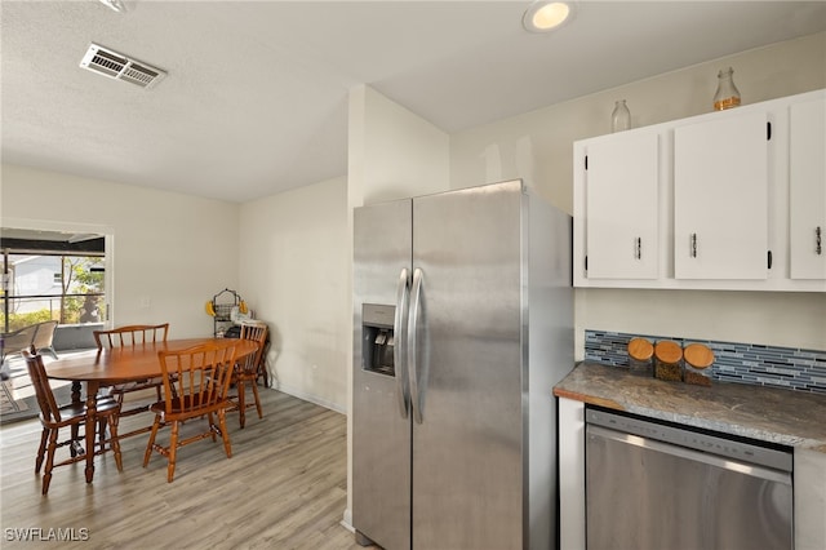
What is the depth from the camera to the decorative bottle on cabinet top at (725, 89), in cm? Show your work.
Opposite edges: (727, 67), (727, 109)
Physical size across the view ≈ 19.0 cm
Size in pixels = 109 - 67 = 42 px
Focal length ≈ 340 px
Distance = focal length * physical size / size in pixels = 340 * 19.0 / 42 = 153.8 cm
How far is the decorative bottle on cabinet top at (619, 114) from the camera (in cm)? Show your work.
Opposite edges: (620, 99), (620, 131)
Physical size across the view ≈ 17.0 cm
Size in pixels = 131 - 99 = 32 px
Distance = focal length * physical size / size in pixels = 340 * 17.0 / 32 = 180.6 cm
